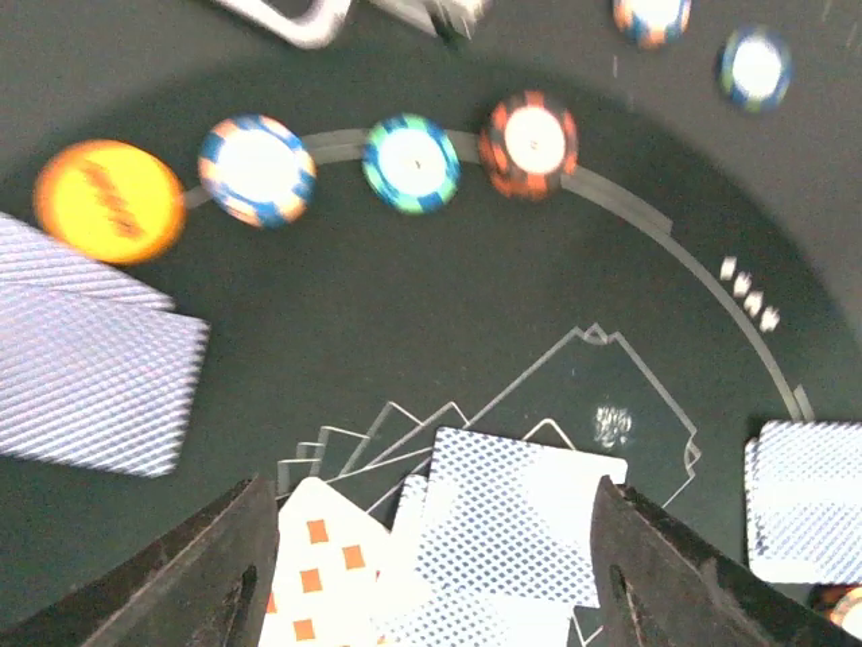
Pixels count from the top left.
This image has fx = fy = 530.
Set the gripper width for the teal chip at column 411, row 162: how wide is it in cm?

4.2 cm

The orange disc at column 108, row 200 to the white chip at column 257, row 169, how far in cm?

6.1 cm

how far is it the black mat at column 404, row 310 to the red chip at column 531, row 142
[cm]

9.1 cm

